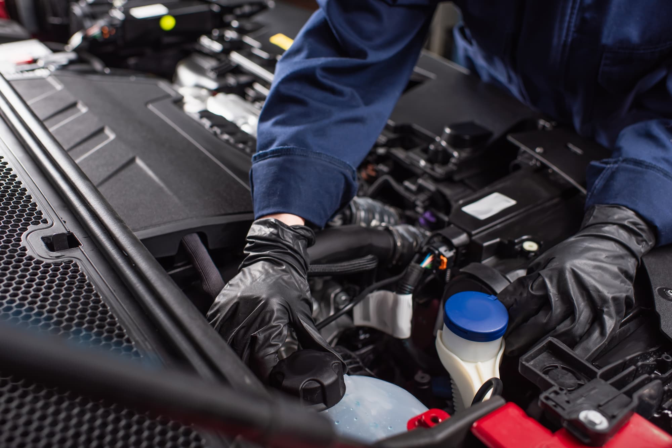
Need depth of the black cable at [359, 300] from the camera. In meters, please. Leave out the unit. 0.956
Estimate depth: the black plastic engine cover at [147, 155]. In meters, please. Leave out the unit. 1.064
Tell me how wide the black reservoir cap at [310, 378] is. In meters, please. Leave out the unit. 0.074
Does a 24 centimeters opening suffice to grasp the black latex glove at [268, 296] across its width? yes
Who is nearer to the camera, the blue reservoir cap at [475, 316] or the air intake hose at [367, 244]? blue reservoir cap
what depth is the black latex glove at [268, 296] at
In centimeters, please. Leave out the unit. 81.9
